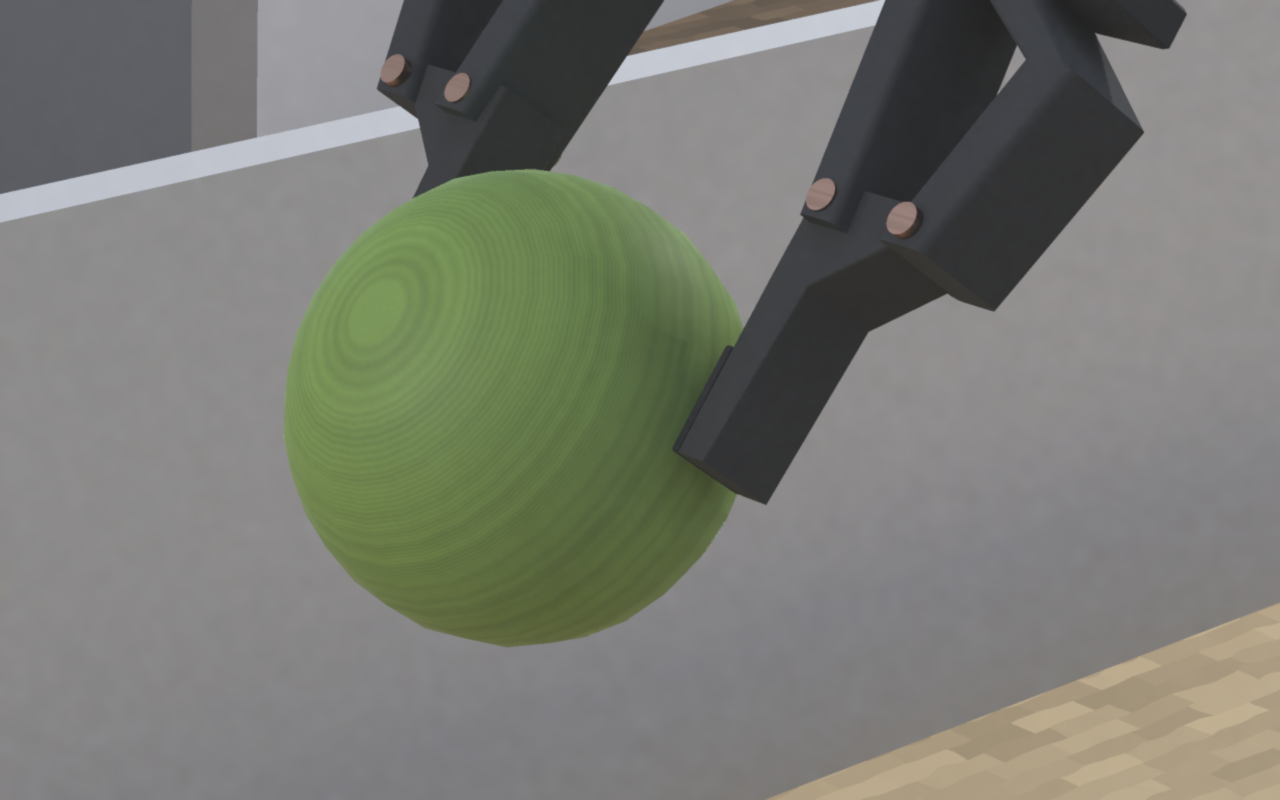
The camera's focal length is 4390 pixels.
Estimate how far from the lens the spot at pixel (1006, 201) is. I need it in centimeters. A rough figure will do. Return JSON.
=> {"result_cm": 54}
Compute the depth of the spot at pixel (343, 292) in camera coordinates. I need it in centimeters. A rough figure will do. Return JSON.
=> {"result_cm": 57}
Depth estimate for the spot at pixel (122, 178), please. I need it in centimeters. A rough figure will do. Return JSON.
=> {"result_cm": 120}
The spot at pixel (419, 333) is less than 38 cm from camera, true? Return JSON.
=> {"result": false}
How far does the camera sit from the spot at pixel (390, 397) (centimeters)? A rough figure will do. Return JSON.
=> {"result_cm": 55}
